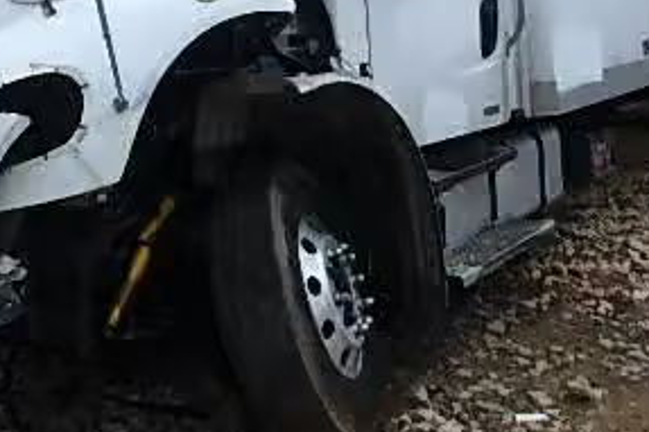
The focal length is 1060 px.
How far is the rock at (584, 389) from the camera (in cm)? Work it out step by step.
Edge pixels: (564, 393), (604, 393)
True span ≈ 15.6 cm
Apparent span = 604 - 564 = 40 px
Distance from the camera = focal length · true span / apparent span = 1060 · 15.6 / 40 = 413.4 cm
